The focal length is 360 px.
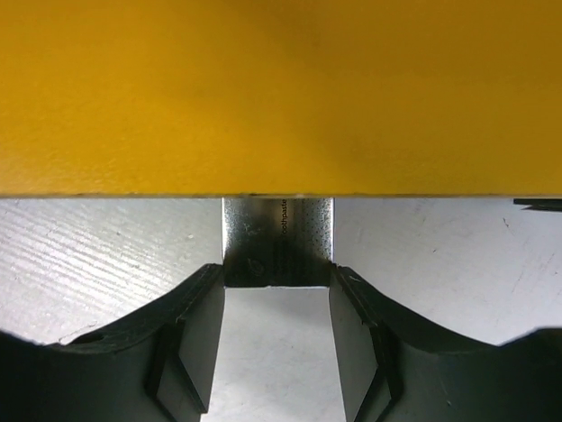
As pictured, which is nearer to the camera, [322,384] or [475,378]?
[475,378]

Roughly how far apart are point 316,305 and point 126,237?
0.113 metres

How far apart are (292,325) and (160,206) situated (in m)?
0.101

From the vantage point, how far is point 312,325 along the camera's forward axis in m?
0.207

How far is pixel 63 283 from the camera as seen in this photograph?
0.630ft

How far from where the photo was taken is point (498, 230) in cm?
21.2

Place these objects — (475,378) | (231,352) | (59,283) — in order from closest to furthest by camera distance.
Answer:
1. (475,378)
2. (231,352)
3. (59,283)

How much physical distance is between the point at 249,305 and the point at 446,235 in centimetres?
12.3

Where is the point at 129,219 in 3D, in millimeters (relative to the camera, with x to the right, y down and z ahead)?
(-82, 5, 192)

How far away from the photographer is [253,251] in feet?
0.485

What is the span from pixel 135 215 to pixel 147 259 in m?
0.025

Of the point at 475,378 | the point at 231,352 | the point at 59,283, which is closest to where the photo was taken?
the point at 475,378

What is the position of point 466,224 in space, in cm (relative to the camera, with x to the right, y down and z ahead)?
(11.0, 0.8, 21.0)

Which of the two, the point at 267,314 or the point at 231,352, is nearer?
the point at 231,352

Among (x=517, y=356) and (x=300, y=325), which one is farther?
(x=300, y=325)

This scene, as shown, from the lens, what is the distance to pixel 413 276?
0.210 m

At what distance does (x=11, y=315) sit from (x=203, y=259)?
0.109 m

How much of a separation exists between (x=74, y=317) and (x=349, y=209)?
0.165 meters

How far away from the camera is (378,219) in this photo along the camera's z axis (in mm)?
204

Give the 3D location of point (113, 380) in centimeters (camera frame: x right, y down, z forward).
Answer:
(-2.0, 2.0, 4.2)

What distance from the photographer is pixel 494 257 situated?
0.214 metres

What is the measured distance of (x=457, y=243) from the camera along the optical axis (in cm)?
21.1

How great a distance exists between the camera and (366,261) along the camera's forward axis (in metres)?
0.206
